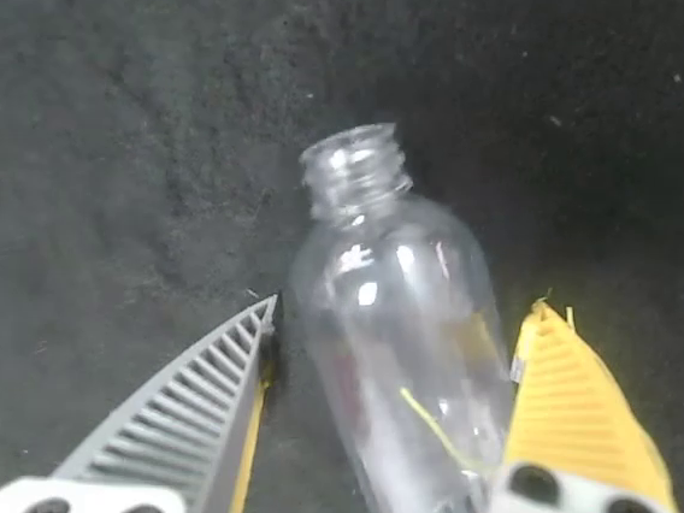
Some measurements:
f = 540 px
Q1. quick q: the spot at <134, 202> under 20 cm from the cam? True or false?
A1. True

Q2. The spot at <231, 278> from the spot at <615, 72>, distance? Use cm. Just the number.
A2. 11.6

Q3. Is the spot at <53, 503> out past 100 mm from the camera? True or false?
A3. False

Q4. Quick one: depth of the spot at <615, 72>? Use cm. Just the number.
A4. 13.2

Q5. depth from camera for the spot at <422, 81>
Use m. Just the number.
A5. 0.142

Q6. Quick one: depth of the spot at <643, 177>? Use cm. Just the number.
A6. 13.8

